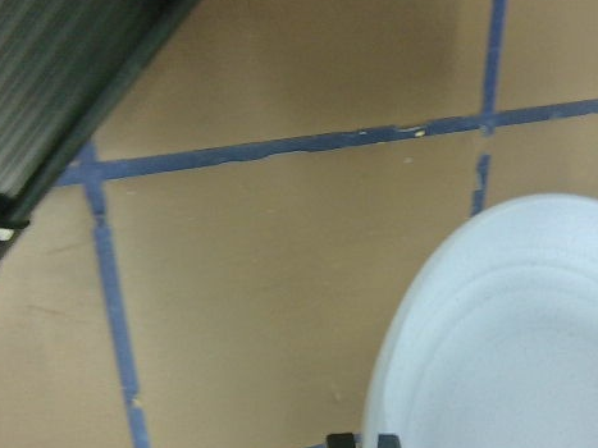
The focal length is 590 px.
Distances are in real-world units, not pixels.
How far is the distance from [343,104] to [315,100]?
1.7 cm

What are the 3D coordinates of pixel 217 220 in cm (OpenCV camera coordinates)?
(-4.8, -0.2, 34.7)

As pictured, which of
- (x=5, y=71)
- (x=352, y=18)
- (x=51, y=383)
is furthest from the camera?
(x=51, y=383)

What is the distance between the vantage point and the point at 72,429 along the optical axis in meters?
0.370

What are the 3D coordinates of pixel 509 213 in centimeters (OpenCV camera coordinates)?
(6.4, -0.3, 18.1)

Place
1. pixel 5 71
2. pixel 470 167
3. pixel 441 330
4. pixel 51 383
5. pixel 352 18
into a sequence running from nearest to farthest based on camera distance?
pixel 441 330
pixel 5 71
pixel 352 18
pixel 51 383
pixel 470 167

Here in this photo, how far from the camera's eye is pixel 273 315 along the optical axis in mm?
384

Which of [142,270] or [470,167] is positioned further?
[470,167]

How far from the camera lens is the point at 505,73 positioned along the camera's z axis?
0.369 m

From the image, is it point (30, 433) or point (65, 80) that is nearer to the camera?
point (65, 80)

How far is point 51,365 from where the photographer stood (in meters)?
0.350

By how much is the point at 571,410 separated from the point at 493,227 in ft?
0.270

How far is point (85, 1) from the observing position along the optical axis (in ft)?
0.900

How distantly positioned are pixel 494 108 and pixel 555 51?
0.166 ft

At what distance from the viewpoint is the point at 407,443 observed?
0.182 m

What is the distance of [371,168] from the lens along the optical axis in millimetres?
366

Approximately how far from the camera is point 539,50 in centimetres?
37.1

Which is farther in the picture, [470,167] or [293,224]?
[470,167]

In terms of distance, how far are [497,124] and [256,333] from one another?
0.674 feet

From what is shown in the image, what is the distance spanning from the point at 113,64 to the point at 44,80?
3.2 centimetres

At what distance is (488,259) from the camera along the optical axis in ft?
0.609

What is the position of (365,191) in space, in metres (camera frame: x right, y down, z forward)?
(0.041, -0.020, 0.370)

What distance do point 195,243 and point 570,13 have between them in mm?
267
